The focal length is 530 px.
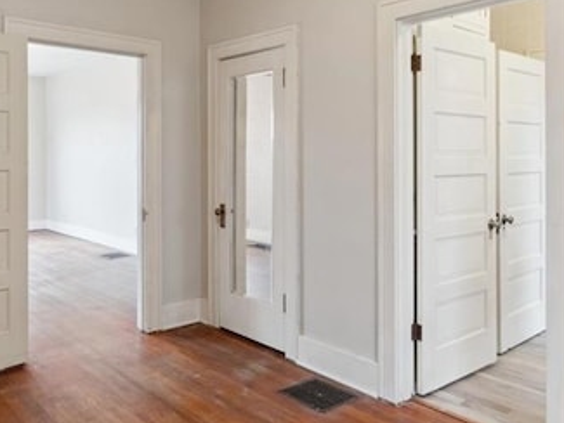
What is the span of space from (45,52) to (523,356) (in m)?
7.64

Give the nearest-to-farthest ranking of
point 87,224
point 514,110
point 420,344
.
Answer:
point 420,344 → point 514,110 → point 87,224

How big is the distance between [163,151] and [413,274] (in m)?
2.21

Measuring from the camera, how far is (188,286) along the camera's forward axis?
4.49m

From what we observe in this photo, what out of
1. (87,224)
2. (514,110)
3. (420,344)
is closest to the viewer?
(420,344)

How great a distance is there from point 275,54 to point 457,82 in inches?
49.7

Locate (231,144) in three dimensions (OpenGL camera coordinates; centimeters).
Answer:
(-39, 53, -417)

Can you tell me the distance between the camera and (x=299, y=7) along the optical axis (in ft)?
11.3

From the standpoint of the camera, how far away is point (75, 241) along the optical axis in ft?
29.7

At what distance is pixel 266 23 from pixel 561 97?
2146mm

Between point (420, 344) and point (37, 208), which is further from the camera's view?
point (37, 208)

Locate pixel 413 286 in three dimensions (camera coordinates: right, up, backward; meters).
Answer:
(0.76, -0.43, -3.09)

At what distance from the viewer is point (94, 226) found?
9.05 m

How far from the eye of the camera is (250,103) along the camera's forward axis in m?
4.02

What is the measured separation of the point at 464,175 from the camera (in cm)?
331

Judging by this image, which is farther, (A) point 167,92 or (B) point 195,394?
(A) point 167,92

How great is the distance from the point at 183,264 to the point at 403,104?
2.34 m

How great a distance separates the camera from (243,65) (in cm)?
396

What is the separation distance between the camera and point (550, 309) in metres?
2.36

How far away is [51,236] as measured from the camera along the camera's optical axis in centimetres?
962

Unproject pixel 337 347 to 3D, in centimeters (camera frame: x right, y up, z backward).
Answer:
(35, -84, -340)

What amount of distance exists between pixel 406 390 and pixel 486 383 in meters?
0.57

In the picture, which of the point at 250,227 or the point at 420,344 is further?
the point at 250,227
